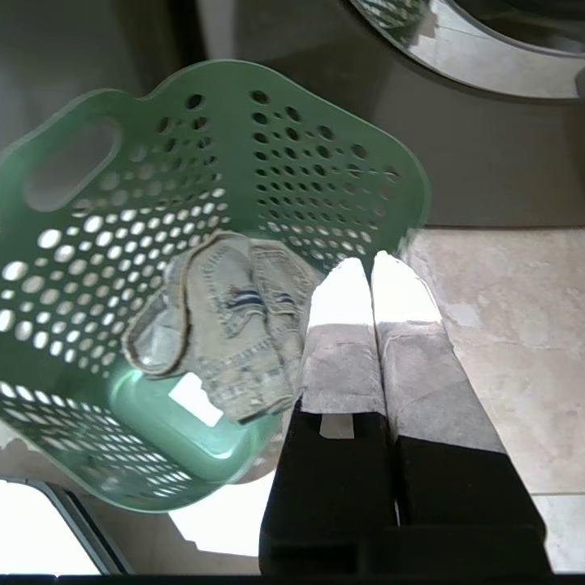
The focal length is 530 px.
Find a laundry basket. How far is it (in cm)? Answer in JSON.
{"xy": [238, 157], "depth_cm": 60.3}
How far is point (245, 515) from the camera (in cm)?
65.2
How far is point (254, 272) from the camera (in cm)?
66.0
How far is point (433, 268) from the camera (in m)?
0.766
